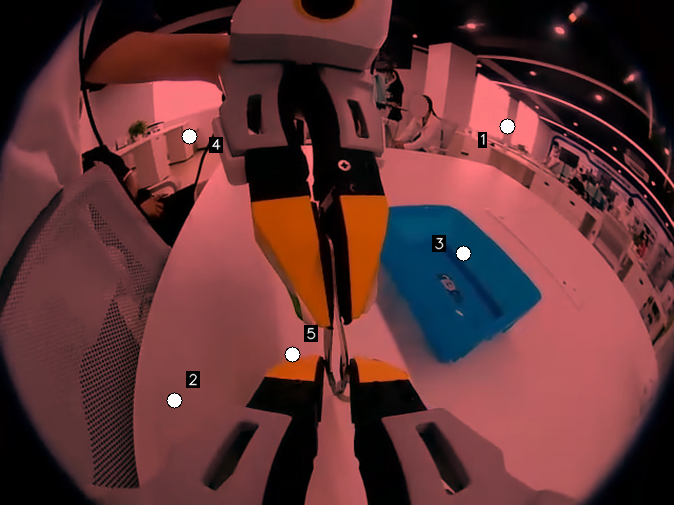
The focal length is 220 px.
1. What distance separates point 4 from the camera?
2.964m.
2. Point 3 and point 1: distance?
5.958m.
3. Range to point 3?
0.252m.
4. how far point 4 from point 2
4.507m.
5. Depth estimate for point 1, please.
3.486m.
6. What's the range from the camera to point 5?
0.157m.
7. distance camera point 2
0.108m.
